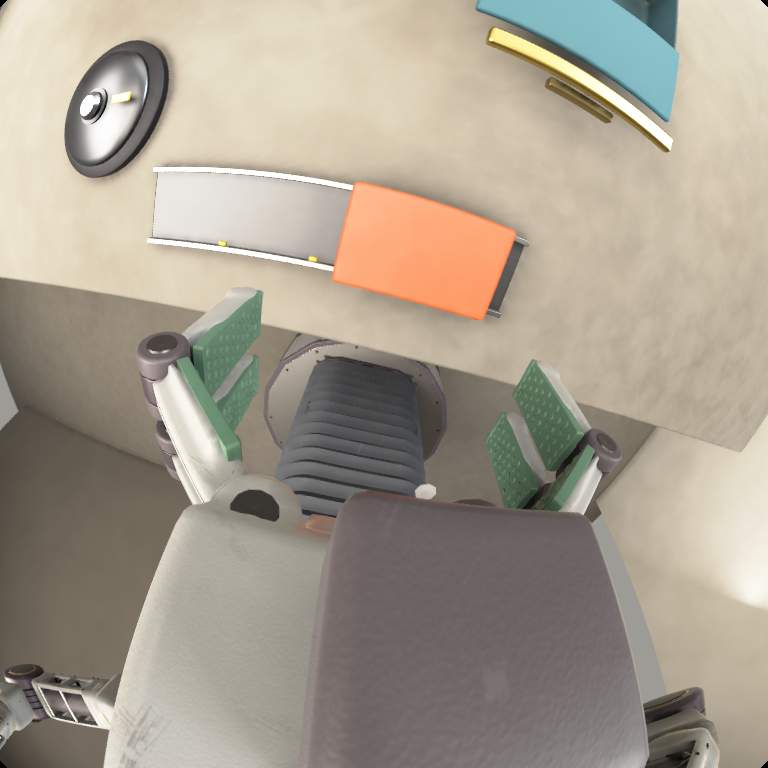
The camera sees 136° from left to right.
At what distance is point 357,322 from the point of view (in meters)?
0.27

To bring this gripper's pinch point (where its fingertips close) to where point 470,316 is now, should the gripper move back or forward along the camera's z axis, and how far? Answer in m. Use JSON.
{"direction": "forward", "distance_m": 0.102}

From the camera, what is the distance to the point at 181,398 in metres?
0.06

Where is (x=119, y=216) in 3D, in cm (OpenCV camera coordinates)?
(-25.3, -16.0, 20.8)

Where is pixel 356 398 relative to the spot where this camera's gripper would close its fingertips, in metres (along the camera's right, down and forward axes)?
(-0.065, 0.037, 0.607)

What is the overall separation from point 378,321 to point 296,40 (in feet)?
0.84

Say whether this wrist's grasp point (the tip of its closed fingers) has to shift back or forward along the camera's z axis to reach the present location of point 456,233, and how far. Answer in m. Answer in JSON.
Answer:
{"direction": "forward", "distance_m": 0.068}

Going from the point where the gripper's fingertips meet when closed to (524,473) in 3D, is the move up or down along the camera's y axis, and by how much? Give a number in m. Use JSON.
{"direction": "down", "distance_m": 0.039}

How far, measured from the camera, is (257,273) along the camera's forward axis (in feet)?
0.82

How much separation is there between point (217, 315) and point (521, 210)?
0.773 ft

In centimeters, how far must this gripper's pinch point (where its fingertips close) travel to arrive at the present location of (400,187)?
16.3

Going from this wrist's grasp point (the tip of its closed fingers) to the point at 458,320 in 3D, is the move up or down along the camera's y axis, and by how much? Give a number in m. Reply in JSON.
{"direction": "up", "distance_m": 0.051}

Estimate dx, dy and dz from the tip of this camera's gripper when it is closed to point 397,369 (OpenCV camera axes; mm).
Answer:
(35, -36, 761)

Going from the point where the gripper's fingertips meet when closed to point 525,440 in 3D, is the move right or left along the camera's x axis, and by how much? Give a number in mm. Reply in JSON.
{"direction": "right", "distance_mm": 59}

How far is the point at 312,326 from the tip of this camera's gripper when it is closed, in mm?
161

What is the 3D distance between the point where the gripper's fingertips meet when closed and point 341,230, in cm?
15.0

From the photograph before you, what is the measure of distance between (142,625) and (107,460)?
219.9 cm

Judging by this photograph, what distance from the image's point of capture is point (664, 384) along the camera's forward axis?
0.30 m

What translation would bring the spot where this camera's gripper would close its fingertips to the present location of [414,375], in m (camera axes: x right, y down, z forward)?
(0.084, -0.020, 0.775)

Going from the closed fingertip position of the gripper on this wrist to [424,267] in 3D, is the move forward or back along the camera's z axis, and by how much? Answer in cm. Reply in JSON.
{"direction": "forward", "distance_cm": 8.2}
